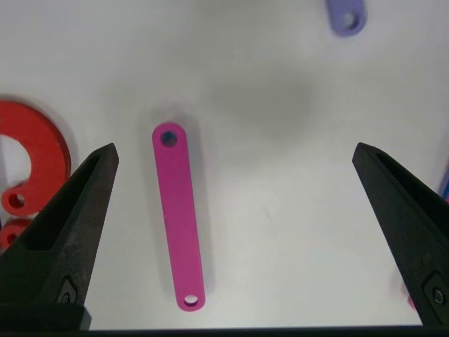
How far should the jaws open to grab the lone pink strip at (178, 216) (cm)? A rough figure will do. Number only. 2
